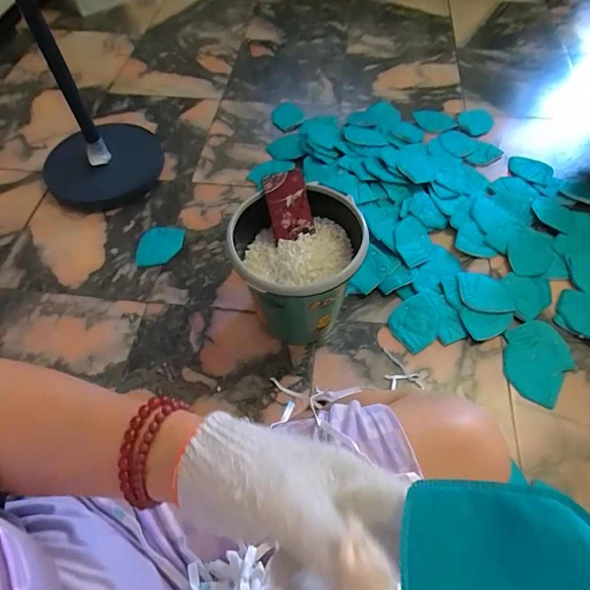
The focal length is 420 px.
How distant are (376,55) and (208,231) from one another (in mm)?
987

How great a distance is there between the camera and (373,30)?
1.589 metres

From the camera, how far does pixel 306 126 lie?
1295 millimetres

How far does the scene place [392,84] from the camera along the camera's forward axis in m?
1.418

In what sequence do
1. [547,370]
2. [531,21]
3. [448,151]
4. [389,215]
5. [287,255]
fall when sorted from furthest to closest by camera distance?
[531,21]
[448,151]
[389,215]
[547,370]
[287,255]

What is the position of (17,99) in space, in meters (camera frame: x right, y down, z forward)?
(-0.939, -0.660, 1.412)

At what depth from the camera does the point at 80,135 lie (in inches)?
46.47

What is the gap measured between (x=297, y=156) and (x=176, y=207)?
379 millimetres

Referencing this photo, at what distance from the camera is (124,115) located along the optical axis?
4.393ft

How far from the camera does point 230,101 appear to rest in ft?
4.496

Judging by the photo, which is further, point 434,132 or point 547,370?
point 434,132

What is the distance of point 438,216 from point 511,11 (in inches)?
45.60

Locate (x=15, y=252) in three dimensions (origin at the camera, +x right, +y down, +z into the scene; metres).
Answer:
(-0.709, -0.107, 1.058)

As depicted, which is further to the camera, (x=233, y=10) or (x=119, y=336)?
(x=233, y=10)

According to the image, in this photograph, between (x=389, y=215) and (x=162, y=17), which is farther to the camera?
(x=162, y=17)

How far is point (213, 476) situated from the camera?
0.209 meters

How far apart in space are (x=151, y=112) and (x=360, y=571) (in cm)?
151.9

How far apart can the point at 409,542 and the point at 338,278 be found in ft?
1.646

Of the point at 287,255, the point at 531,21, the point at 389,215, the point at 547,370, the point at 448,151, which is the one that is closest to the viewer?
the point at 287,255

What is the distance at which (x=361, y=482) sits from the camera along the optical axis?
220 mm

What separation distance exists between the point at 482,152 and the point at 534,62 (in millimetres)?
567

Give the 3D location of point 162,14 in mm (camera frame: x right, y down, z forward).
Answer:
(-533, -1127, 1678)

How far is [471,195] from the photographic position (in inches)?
43.48
